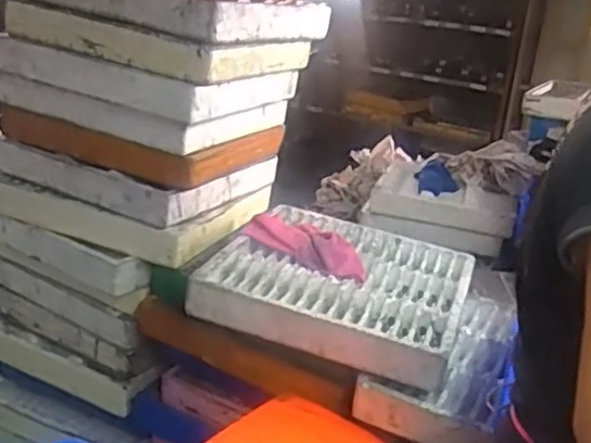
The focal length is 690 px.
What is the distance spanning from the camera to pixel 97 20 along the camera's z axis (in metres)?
1.495

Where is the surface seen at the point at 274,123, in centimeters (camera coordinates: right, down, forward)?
(-5.8, -26.9, 188.2)

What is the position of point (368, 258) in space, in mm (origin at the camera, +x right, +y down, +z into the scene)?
(177, 90, 1652)

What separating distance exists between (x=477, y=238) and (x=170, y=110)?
4.237 feet

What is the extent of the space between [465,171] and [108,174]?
1583 millimetres

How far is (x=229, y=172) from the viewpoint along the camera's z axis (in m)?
1.746

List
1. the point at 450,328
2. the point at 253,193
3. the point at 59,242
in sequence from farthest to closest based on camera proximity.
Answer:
the point at 253,193 > the point at 59,242 > the point at 450,328

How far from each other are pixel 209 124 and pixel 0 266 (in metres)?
0.775

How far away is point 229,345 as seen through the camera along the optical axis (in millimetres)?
1507

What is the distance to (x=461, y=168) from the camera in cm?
274.8

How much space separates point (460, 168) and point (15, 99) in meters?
1.718

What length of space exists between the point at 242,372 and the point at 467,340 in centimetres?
50.4

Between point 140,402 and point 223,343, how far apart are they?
0.365 m

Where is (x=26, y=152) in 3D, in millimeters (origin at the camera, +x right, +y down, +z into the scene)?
(-645, -166, 1675)

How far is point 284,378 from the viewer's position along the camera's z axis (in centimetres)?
143.8

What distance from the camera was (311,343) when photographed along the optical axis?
1.373m

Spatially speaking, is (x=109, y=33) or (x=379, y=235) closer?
(x=109, y=33)

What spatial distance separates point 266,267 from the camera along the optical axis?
1545mm

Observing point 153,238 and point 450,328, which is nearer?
point 450,328

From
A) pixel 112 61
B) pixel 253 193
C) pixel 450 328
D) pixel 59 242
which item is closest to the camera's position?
pixel 450 328

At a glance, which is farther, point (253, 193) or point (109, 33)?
point (253, 193)

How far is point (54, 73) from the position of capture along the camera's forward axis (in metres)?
1.543

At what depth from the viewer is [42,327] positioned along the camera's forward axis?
1.853m
